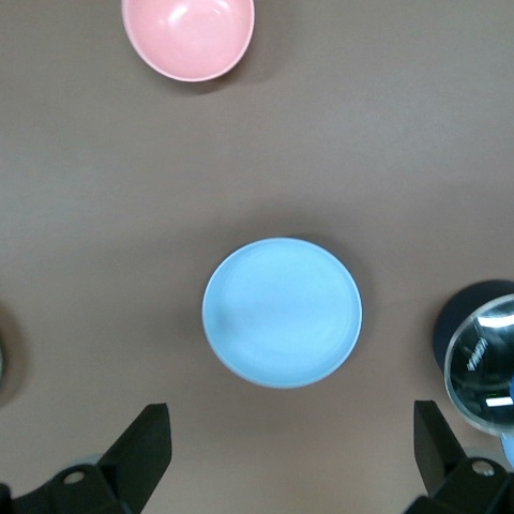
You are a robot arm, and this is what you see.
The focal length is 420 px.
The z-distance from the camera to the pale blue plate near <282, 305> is 534 mm.
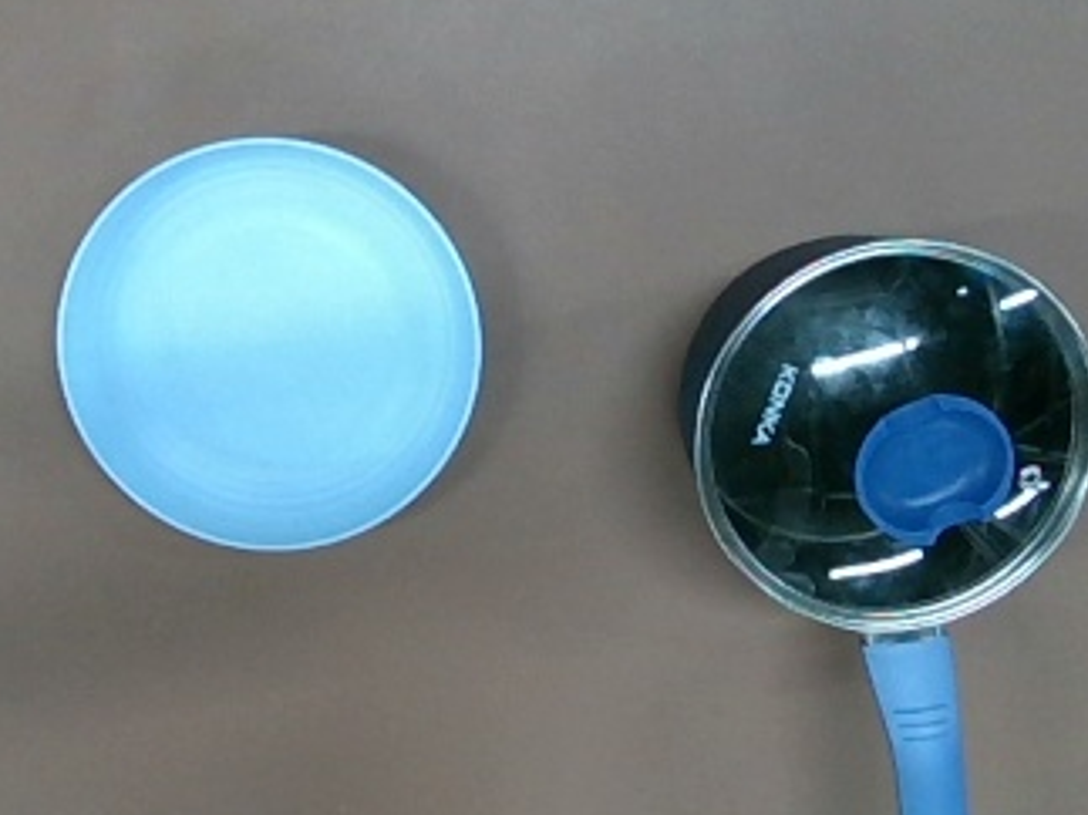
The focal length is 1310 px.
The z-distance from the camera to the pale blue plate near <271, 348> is 628 mm.
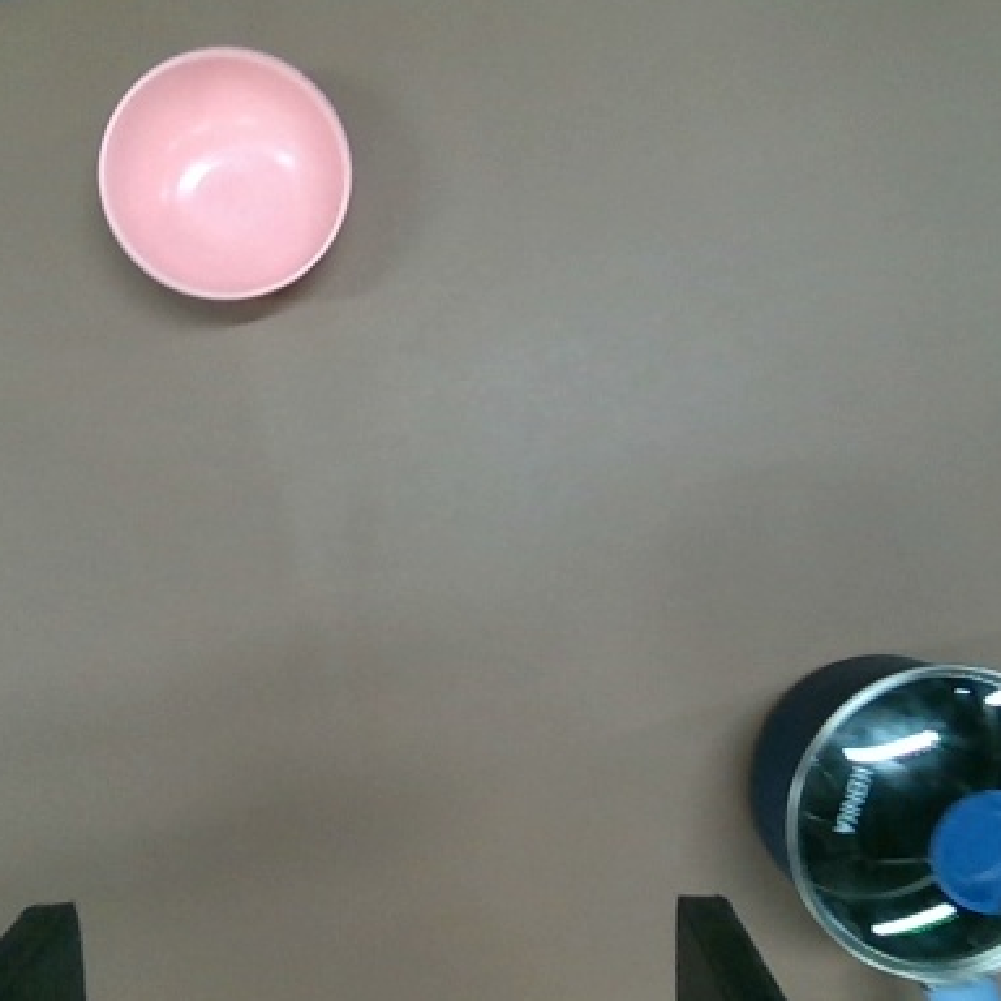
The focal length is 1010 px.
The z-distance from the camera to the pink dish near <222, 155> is 575 mm.
